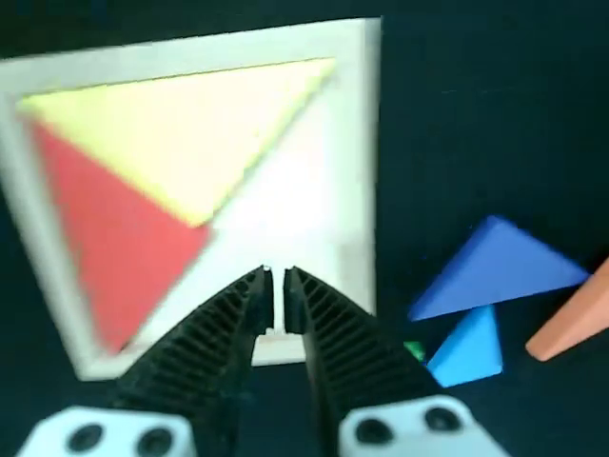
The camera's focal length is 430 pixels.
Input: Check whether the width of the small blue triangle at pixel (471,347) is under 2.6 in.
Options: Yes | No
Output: Yes
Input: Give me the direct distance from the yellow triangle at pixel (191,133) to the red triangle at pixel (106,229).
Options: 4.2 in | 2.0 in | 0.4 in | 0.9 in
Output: 2.0 in
